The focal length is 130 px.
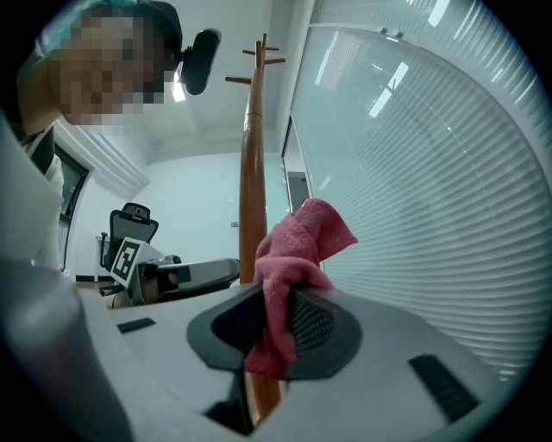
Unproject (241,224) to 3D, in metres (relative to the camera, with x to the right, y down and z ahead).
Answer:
(-0.036, 0.004, 0.132)

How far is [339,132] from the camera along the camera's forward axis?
55.0 centimetres

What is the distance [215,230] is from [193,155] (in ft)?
4.458

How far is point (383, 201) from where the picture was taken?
1.248 feet

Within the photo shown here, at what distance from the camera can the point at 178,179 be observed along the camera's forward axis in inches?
62.16

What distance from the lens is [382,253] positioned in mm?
393

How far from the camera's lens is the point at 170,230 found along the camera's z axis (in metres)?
1.373

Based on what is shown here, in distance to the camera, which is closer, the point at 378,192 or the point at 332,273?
the point at 378,192

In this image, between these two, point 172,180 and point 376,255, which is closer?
point 376,255

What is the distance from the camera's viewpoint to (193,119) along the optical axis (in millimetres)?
1670

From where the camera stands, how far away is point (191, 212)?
1.459 metres

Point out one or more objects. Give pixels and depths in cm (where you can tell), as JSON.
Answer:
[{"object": "office chair", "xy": [129, 227]}, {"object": "pole", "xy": [253, 172], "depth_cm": 13.8}, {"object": "cloth", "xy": [302, 245], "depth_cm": 9.4}]

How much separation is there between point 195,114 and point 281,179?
1.873 m

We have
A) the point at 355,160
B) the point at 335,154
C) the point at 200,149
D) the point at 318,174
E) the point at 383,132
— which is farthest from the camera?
the point at 200,149

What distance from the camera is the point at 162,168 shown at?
159.8 centimetres

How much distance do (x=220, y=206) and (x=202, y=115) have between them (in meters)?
1.727

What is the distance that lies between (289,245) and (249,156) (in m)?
0.110

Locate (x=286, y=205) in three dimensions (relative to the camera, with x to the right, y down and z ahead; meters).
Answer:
(0.140, -0.213, 1.742)
